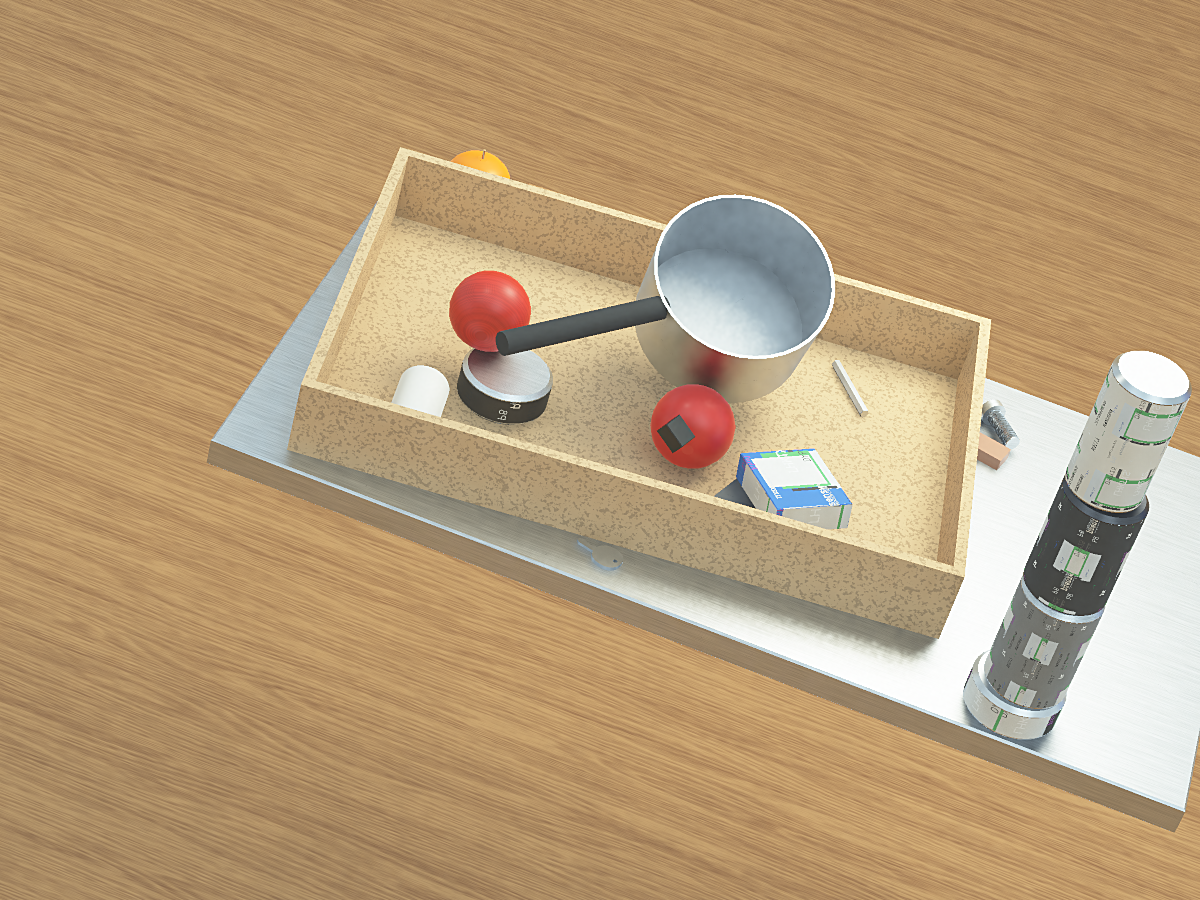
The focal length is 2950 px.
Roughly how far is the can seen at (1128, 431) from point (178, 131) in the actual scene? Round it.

210 cm

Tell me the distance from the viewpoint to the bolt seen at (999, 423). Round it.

285 cm

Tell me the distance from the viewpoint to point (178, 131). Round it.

412 cm

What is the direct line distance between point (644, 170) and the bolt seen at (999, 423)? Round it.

155 cm

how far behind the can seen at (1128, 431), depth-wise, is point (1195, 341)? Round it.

198 cm

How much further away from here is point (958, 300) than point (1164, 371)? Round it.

191 cm

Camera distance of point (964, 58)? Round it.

479 cm

